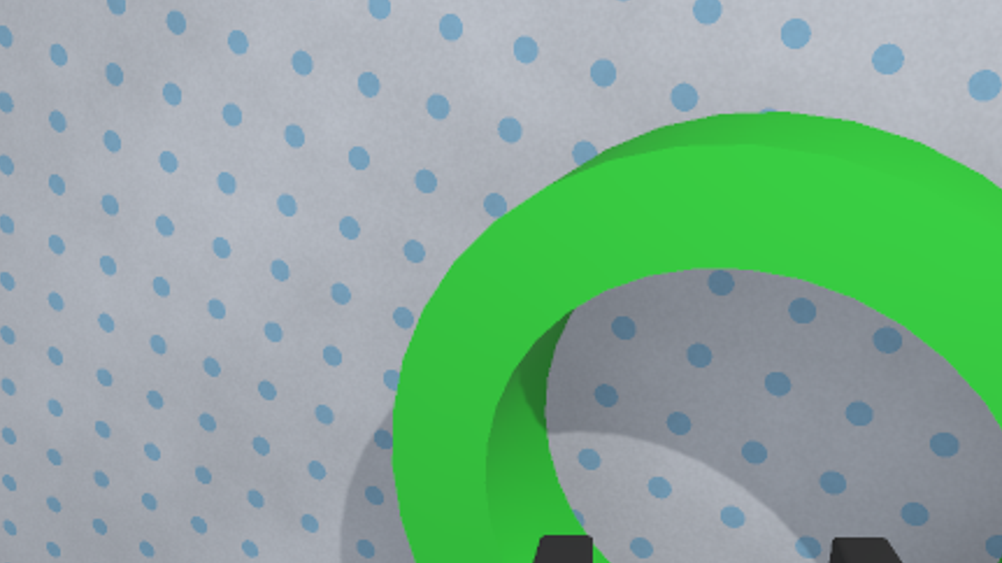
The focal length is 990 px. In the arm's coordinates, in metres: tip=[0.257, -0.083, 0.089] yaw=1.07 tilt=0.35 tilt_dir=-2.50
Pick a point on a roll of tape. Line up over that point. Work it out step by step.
Roll of tape: pixel (903, 259)
Spot straight below the gripper: (759, 436)
Error right in the picture ≈ 0.020 m
Error up in the picture ≈ 0.038 m
Picture right, in the arm's axes = (cos(yaw), sin(yaw)) = (cos(1.07), sin(1.07)) = (0.480, 0.877)
Picture up, in the arm's axes = (-sin(yaw), cos(yaw)) = (-0.877, 0.480)
Move = error right × picture right + error up × picture up = 0.020 × (0.480, 0.877) + 0.038 × (-0.877, 0.480) = (-0.024, 0.036) m
New position = tip + move = (0.257, -0.083) + (-0.024, 0.036) = (0.233, -0.047) m
Distance to move = √((-0.024)² + 0.036²) = 0.043 m
Lined up before moving (within 0.02 m)? 0.043 ≥ 0.02, so no
